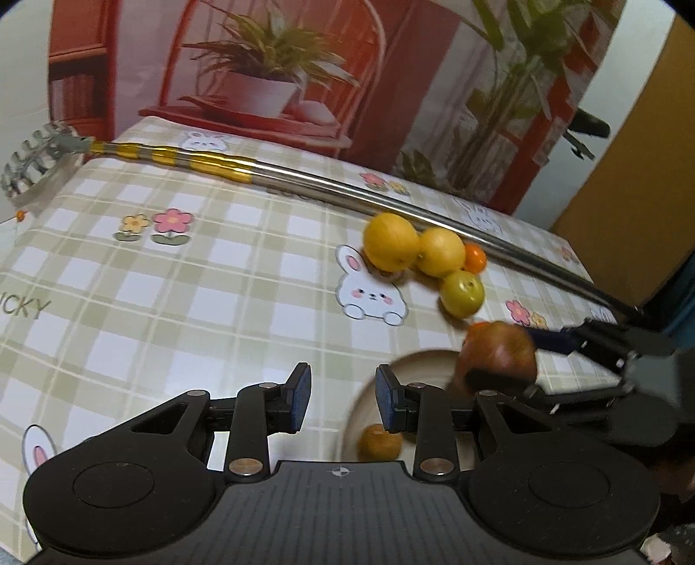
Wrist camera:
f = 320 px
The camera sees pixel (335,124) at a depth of 59.1 centimeters.
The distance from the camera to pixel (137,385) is 17.0 centimeters.
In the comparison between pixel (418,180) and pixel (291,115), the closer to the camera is pixel (291,115).
